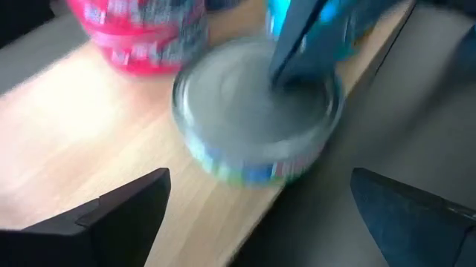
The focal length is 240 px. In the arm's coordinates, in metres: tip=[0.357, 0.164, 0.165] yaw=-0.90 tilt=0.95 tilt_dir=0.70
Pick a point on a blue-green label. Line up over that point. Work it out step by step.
Blue-green label: pixel (245, 167)
Going straight down, the gripper lands at: (261, 198)
Error right in the image ~ -0.007 m
Error up in the image ~ 0.013 m
Image right, in the arm's axes = (cos(yaw), sin(yaw)) = (cos(-0.90), sin(-0.90)) = (0.622, -0.783)
Image up, in the arm's axes = (-sin(yaw), cos(yaw)) = (0.783, 0.622)
Move = error right * image right + error up * image up = -0.007 * (0.622, -0.783) + 0.013 * (0.783, 0.622) = (0.006, 0.014) m
Goal = tip + move = (0.357, 0.164) + (0.006, 0.014) = (0.363, 0.178) m
Distance to move = sqrt(0.006**2 + 0.014**2) = 0.015 m
Lined up to begin with (within 0.02 m)? 0.015 < 0.02, so yes
